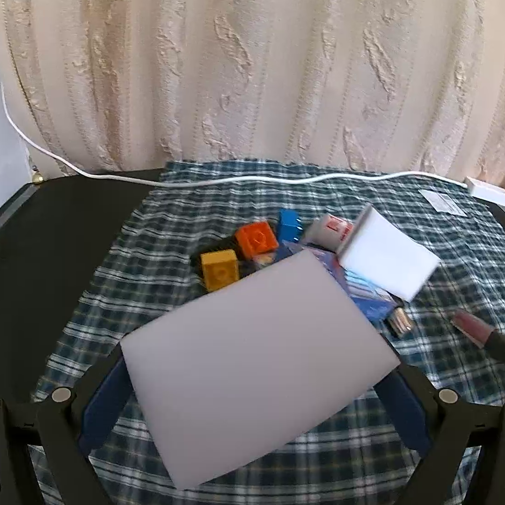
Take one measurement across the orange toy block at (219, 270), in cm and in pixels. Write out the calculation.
Actual span: about 3.3 cm
Opposite edges: (202, 273), (237, 268)
Span in pixels = sqrt((237 - 202)^2 + (273 - 268)^2) = 35 px
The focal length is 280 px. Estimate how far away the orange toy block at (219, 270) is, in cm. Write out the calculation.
Distance from the camera = focal length * actual span / span in pixels = 280 * 3.3 / 35 = 26.4 cm
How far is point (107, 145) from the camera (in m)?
0.46
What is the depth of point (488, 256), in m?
0.31
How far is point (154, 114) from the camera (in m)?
0.41
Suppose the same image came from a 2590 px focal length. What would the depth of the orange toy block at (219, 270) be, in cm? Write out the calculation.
Distance from the camera = focal length * actual span / span in pixels = 2590 * 3.3 / 35 = 244.2 cm
